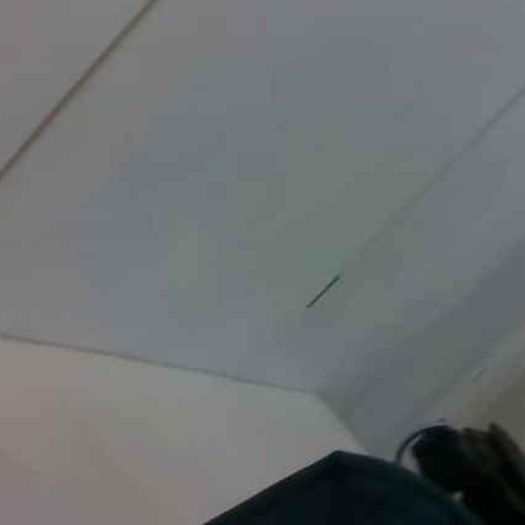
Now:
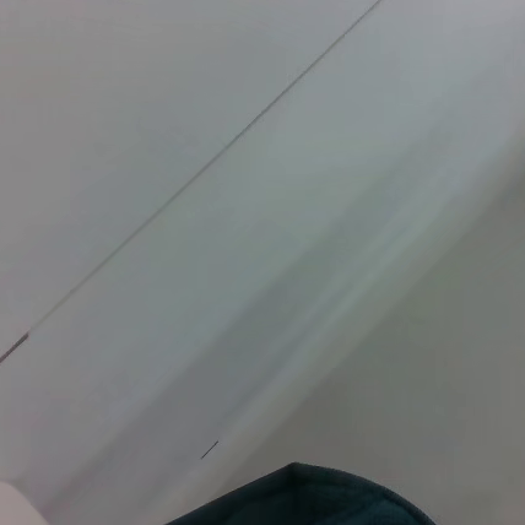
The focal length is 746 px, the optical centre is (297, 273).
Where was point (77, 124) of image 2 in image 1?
[392, 100]
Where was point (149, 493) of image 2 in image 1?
[424, 410]
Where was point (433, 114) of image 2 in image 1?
out of view
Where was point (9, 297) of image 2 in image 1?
[327, 248]
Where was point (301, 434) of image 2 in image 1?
out of view
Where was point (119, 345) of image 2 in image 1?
[409, 283]
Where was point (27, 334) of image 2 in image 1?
[338, 276]
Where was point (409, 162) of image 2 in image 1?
out of view
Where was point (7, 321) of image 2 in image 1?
[325, 267]
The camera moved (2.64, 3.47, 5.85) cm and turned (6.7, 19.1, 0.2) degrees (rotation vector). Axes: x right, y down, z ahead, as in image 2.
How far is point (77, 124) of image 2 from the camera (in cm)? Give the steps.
In image 1: (392, 100)
Lens distortion: small
Corrected for the turn = (392, 100) rotated by (-6.7, -19.1, -0.2) degrees = (140, 189)
Parallax in y = 189 - 124 = 65 px
Pixels from centre = 189 - 273 = -84 px
Depth = (focal length × move down - pixels from centre × move ahead) / parallax = (746 × 3.47 - (-84) × 5.85) / 65 = (2588.62 - (-491.4)) / 65 = 3080.02 / 65 = 47.4 cm
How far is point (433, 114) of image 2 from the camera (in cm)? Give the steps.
In image 1: out of view, so can't triangulate
Depth by eye ≈ 97.2 cm
